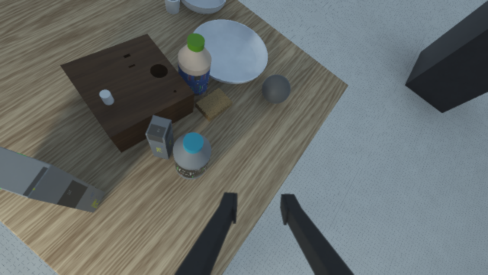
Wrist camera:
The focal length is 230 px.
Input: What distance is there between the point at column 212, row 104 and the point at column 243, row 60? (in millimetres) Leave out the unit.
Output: 164
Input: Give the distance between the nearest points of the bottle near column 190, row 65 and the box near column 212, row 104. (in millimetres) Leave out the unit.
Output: 10
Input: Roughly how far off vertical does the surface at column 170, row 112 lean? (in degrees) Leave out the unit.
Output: 0
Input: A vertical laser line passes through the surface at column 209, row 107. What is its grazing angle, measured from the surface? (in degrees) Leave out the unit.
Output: 90
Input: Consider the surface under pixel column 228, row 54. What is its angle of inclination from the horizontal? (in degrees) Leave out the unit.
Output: 0
